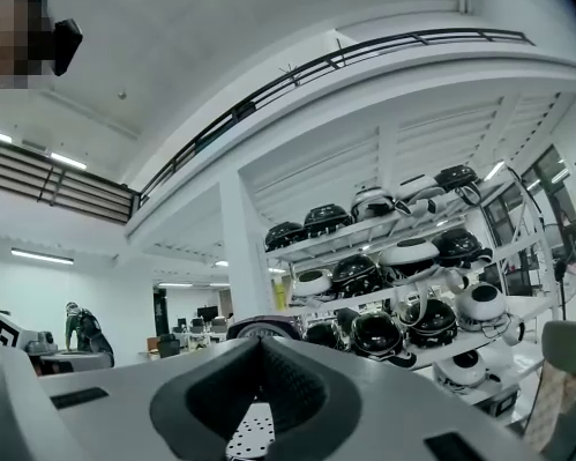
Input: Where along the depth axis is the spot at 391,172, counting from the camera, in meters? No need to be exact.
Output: 2.20 meters or so.
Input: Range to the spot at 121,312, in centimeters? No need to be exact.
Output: It's 252 centimeters away.
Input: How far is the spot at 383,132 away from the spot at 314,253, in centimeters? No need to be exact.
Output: Roughly 151 centimeters.
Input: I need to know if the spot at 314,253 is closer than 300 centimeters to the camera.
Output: yes
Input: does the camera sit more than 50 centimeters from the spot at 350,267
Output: yes
